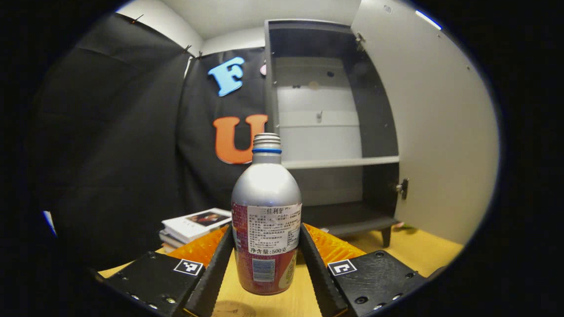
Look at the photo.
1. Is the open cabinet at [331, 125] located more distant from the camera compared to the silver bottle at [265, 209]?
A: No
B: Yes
B: Yes
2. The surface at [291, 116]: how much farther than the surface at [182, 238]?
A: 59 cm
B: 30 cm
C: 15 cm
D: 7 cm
B: 30 cm
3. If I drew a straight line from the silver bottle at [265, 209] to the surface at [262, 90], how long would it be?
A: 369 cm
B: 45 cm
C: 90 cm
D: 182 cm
C: 90 cm
